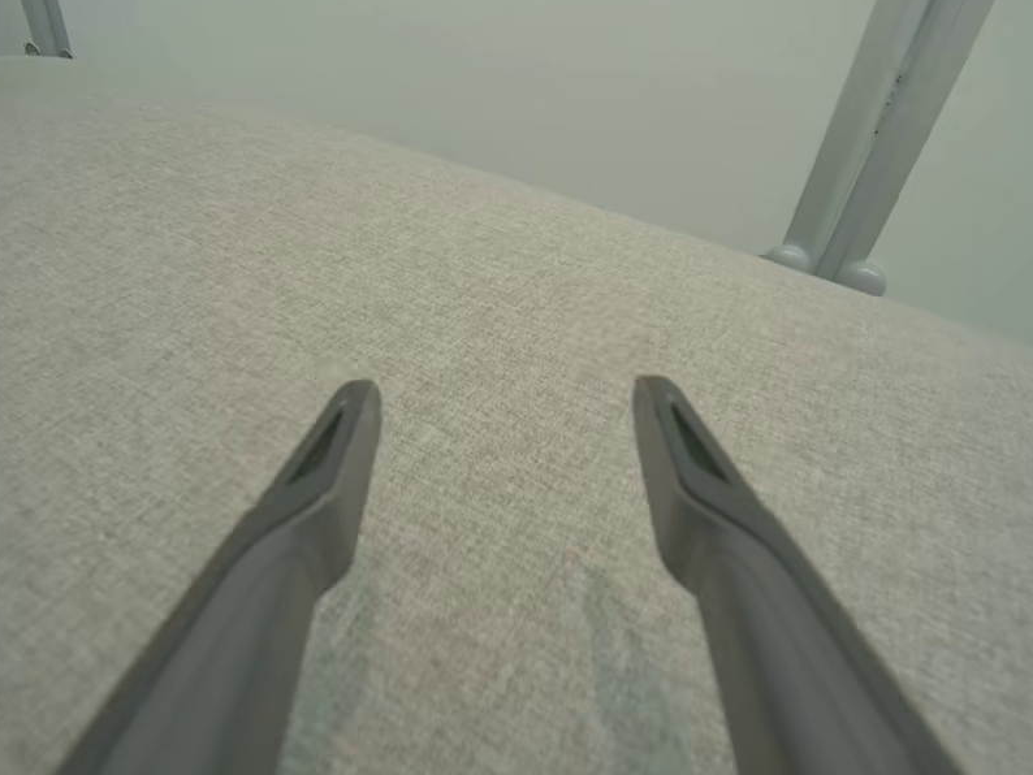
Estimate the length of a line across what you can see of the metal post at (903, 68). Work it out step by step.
Actual span ≈ 6.5 cm
Opposite edges: (856, 49), (951, 88)
Apparent span = √((951 - 856)² + (88 - 49)²) = 103 px
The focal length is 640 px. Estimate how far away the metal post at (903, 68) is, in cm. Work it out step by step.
Depth = focal length · actual span / apparent span = 640 · 6.5 / 103 = 40.4 cm
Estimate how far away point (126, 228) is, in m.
0.230
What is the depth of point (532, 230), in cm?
24.8
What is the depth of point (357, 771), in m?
0.097
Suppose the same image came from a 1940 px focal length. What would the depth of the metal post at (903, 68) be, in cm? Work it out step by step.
Depth = focal length · actual span / apparent span = 1940 · 6.5 / 103 = 122.4 cm
